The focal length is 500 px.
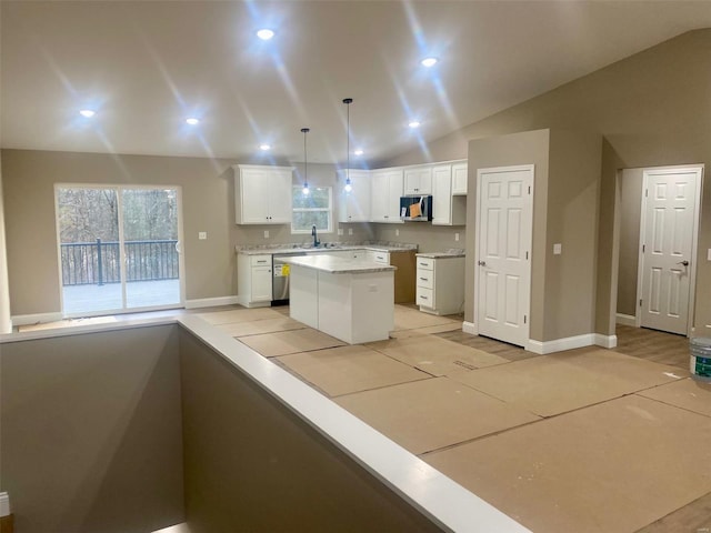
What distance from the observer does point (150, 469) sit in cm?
428

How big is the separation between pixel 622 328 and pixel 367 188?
4921mm

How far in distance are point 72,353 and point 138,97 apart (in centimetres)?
293

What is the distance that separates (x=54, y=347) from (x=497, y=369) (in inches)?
153

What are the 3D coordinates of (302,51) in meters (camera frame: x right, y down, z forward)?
(-0.50, -2.02, 4.70)

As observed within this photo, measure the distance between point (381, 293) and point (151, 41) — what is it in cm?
344

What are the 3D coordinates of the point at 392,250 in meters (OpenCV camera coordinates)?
(0.64, -0.28, 8.55)

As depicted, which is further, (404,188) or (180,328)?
(404,188)

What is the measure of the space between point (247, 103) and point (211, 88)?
0.68m

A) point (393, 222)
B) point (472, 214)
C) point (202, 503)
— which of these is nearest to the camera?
point (202, 503)

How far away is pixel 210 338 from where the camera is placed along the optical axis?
11.0 ft

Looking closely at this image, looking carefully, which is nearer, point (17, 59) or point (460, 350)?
point (17, 59)

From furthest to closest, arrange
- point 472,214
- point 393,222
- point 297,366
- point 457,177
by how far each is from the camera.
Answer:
point 393,222 → point 457,177 → point 472,214 → point 297,366

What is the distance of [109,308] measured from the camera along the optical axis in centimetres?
770

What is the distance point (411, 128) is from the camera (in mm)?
7621

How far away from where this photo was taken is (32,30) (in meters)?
3.86

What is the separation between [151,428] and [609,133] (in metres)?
5.62

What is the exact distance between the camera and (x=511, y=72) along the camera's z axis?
18.7 ft

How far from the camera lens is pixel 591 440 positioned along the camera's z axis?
3430 mm

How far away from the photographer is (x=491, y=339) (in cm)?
613

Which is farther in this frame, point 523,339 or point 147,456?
point 523,339

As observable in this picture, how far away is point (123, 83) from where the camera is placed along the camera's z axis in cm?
500

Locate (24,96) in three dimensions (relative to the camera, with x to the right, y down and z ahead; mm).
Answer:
(-3331, -1718, 5039)
